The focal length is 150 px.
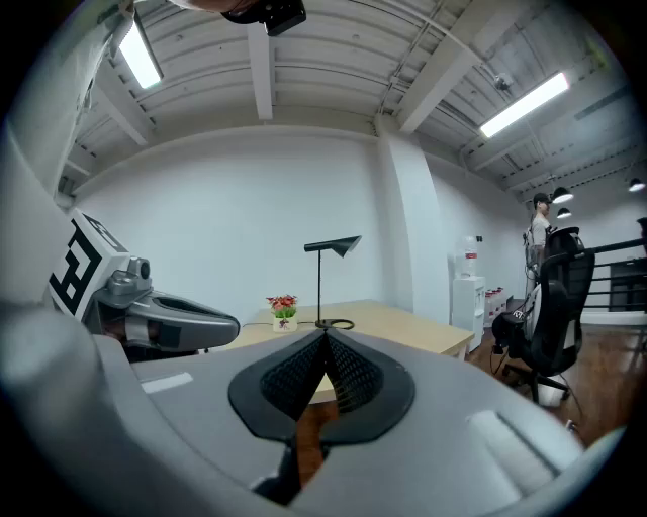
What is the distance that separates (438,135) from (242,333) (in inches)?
137.71

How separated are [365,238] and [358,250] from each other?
0.146 meters

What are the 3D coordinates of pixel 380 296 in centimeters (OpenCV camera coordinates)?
(53.7, 40.8, 139.3)

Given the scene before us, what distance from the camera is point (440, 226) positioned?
1369 millimetres

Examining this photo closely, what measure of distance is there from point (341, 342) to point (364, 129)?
2263 millimetres

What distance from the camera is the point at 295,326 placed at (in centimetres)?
70.2

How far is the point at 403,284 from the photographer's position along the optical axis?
52.21 inches

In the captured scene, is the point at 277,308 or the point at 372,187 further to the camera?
the point at 372,187

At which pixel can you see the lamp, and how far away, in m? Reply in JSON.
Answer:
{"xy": [335, 245], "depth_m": 0.760}

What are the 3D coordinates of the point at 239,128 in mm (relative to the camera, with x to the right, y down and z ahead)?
(-943, -1381, 1250)

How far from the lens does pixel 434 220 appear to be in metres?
1.362

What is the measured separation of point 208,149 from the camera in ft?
4.041

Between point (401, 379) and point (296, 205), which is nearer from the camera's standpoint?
point (401, 379)

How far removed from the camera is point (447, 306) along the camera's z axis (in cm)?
126.6

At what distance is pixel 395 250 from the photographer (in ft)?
4.715

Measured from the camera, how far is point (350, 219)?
143.8 centimetres

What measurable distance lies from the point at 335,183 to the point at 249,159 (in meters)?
0.929
